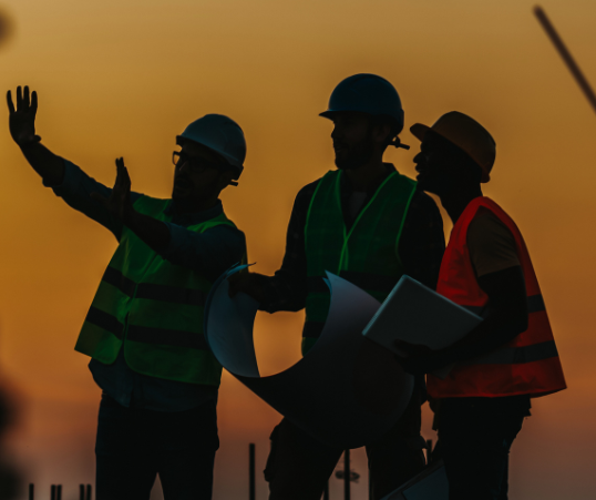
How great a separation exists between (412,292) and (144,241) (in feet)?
4.12

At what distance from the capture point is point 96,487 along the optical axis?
6.13 meters

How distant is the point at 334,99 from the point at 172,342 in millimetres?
1284

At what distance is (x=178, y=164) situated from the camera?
634 cm

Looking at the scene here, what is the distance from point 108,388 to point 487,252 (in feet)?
5.79

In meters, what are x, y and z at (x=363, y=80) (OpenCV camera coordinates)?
(0.29, -0.75, 6.27)

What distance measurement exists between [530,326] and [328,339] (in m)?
0.79

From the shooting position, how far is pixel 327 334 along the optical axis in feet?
18.6

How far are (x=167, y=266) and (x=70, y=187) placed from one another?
0.55 metres

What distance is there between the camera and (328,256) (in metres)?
6.17

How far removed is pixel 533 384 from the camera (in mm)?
5521

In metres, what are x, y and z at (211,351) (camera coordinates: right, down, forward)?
(-0.37, 0.44, 6.11)

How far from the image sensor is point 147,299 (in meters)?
6.16

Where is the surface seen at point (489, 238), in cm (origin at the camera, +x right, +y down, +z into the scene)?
(74, -4, 556)

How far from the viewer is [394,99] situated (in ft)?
20.7

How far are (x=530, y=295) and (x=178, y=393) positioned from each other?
5.10 feet

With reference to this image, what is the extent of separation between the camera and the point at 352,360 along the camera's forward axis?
5797 millimetres

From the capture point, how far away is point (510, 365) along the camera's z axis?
551 centimetres
